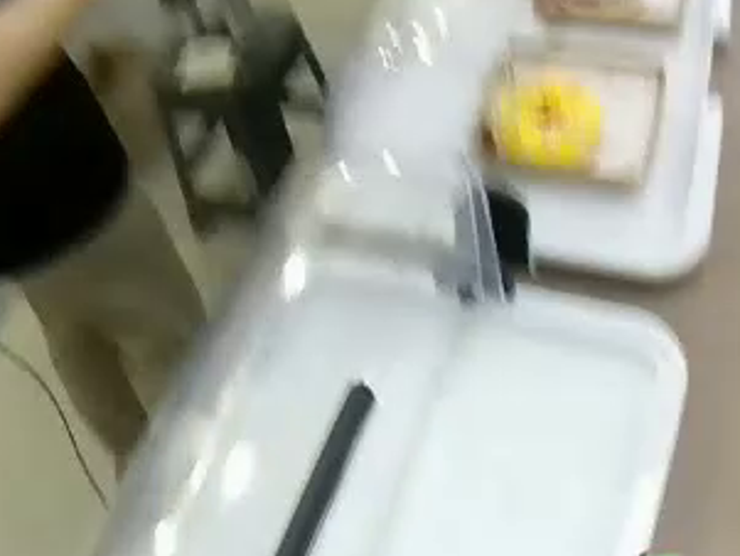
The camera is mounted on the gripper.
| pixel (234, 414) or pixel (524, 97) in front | pixel (234, 414) |
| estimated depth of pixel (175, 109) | 1.731 metres |
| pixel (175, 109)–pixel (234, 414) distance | 1.235 metres |
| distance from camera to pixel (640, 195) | 0.659 metres |
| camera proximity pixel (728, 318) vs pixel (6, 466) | pixel (728, 318) |
